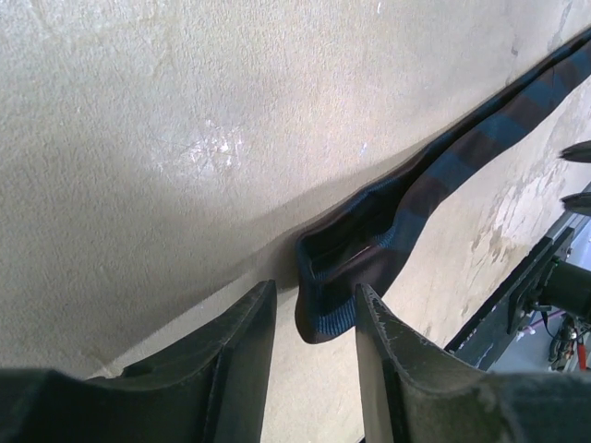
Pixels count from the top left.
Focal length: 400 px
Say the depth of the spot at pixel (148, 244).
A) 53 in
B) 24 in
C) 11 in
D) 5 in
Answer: D
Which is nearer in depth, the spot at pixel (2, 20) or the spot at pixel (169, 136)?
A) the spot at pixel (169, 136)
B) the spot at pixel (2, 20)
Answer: B
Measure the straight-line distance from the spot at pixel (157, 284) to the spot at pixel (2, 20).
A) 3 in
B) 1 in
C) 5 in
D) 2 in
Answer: A
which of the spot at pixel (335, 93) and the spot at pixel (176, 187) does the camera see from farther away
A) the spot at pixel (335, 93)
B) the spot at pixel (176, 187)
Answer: A
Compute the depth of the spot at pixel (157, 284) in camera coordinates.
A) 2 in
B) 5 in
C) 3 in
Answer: B
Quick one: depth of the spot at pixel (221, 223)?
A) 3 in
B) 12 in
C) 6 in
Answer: C
